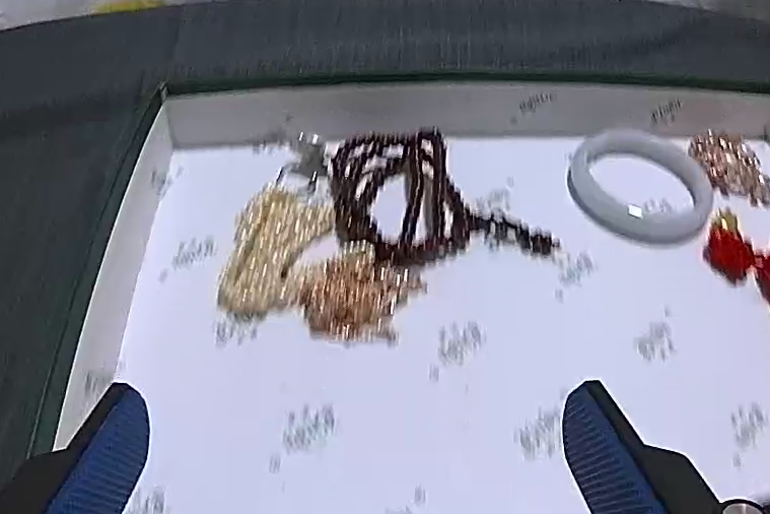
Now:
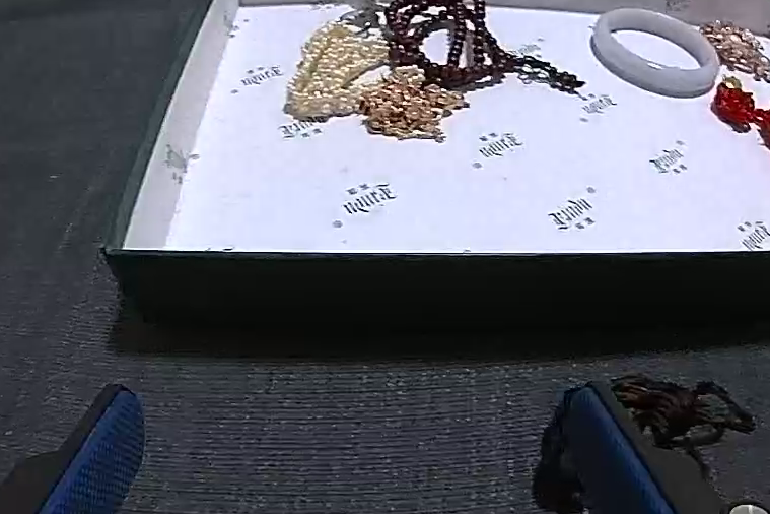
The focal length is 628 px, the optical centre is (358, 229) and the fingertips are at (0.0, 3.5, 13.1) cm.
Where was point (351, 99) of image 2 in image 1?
[292, 290]
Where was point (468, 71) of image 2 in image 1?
[425, 244]
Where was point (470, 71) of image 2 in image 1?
[428, 244]
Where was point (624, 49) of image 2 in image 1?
[603, 191]
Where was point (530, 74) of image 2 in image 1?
[497, 236]
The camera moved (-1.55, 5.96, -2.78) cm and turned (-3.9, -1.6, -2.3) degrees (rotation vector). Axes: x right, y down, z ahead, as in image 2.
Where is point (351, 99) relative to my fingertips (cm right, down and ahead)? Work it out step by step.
Same point in image 1: (292, 290)
Lens distortion: small
Without the rotation = (292, 290) rotated by (3.9, 1.6, 2.3) degrees = (308, 245)
Parallax in y = 245 - 99 = 146 px
Pixels from centre = 245 - 229 = 16 px
Depth = (focal length · move down - pixels from centre · move ahead) / parallax = (628 · 5.96 - 16 · (-2.78)) / 146 = (3742.88 - (-44.48)) / 146 = 3787.36 / 146 = 25.9 cm
Right of the camera = (x - centre x) · depth / focal length = (351 - 358) · 25.9 / 628 = -0.3 cm
Down from the camera = (y - centre y) · depth / focal length = (99 - 229) · 25.9 / 628 = -5.4 cm
From the fingertips = (right, down, depth) - fingertips = (-0.3, -5.4, 25.9) - (0.0, 3.5, 13.1) = (-0.3, -8.9, 12.8) cm
Would the fingertips close on that exact spot? no
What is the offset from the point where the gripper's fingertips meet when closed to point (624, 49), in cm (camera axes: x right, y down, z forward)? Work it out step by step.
Same point in image 1: (603, 191)
Lens distortion: too large to triangulate
Depth ≈ 27.4 cm
Right of the camera ≈ 12.8 cm
Down from the camera ≈ -8.7 cm
From the fingertips = (right, down, depth) - fingertips = (12.8, -8.7, 27.4) - (0.0, 3.5, 13.1) = (12.8, -12.2, 14.3) cm
Would the fingertips close on that exact spot? no
